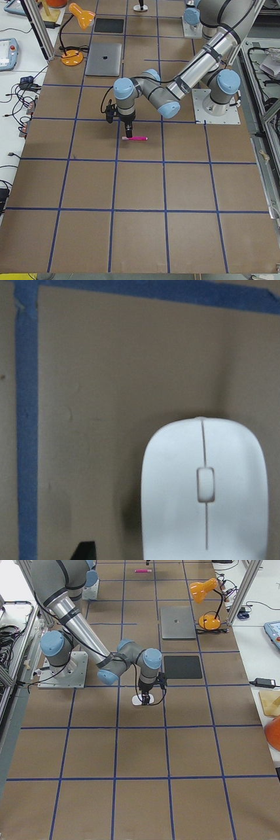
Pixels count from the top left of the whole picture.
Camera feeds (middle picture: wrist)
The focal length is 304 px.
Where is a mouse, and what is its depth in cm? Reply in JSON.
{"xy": [203, 509], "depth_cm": 13.5}
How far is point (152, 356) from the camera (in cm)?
13.8
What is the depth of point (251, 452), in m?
0.137
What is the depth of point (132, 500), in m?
0.159
